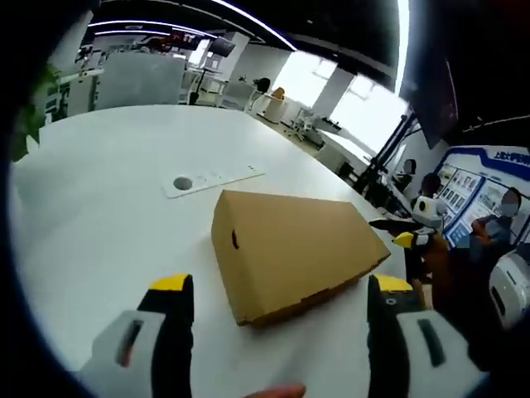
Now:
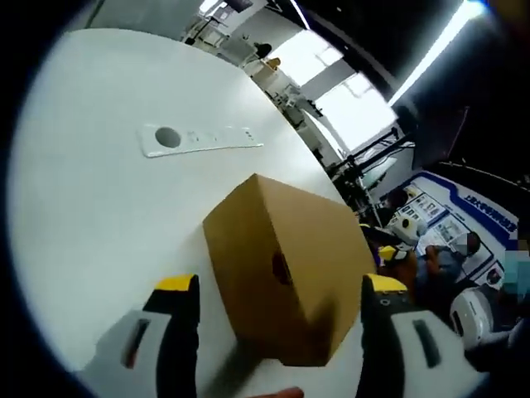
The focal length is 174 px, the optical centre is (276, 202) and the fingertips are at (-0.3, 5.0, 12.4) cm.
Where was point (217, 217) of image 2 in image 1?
[214, 226]
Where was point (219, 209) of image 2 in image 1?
[215, 220]
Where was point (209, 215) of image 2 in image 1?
[212, 226]
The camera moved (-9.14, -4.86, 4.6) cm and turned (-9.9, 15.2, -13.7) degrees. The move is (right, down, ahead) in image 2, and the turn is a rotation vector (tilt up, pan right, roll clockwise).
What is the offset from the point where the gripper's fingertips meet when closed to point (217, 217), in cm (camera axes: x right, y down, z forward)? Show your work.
Match in image 1: (214, 226)
Lens distortion: small
Corrected for the turn = (214, 226) rotated by (9.9, -15.2, 13.7) degrees = (155, 174)
Shift in x = 155 - 217 = -62 px
Pixels from centre = 155 - 276 = -121 px
Depth = (focal length · move right - pixels from centre · move ahead) / shift = (174 · (-9.14) - (-121) · 4.6) / (-62) = (-1590.36 - (-556.6)) / (-62) = -1033.76 / (-62) = 16.7 cm
Right of the camera ≈ -5.9 cm
Down from the camera ≈ 1.5 cm
From the fingertips = (right, down, depth) - fingertips = (-5.9, 1.5, 16.7) - (-0.3, 5.0, 12.4) = (-5.6, -3.5, 4.3) cm
Between the fingers? no
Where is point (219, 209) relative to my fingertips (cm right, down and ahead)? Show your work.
Match in image 1: (215, 220)
Lens distortion: small
Corrected for the turn = (215, 220) rotated by (9.9, -15.2, 13.7) degrees = (157, 167)
Shift in x = 157 - 219 = -62 px
Pixels from centre = 157 - 276 = -119 px
Depth = (focal length · move right - pixels from centre · move ahead) / shift = (174 · (-9.14) - (-119) · 4.6) / (-62) = (-1590.36 - (-547.4)) / (-62) = -1042.96 / (-62) = 16.8 cm
Right of the camera ≈ -5.7 cm
Down from the camera ≈ 0.7 cm
From the fingertips = (right, down, depth) - fingertips = (-5.7, 0.7, 16.8) - (-0.3, 5.0, 12.4) = (-5.4, -4.3, 4.4) cm
Between the fingers? no
